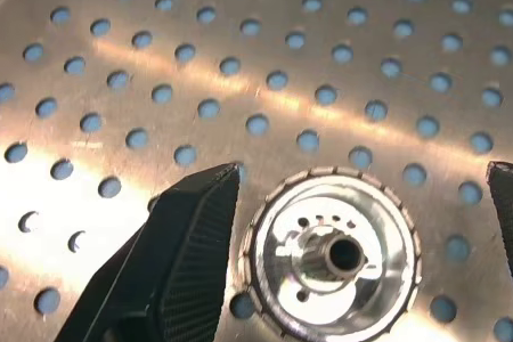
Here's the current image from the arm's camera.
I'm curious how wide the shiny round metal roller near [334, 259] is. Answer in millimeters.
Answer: 45 mm
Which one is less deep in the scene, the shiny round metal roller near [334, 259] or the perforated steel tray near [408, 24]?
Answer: The shiny round metal roller
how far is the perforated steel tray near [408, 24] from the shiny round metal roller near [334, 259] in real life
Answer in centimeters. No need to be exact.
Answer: 8 cm
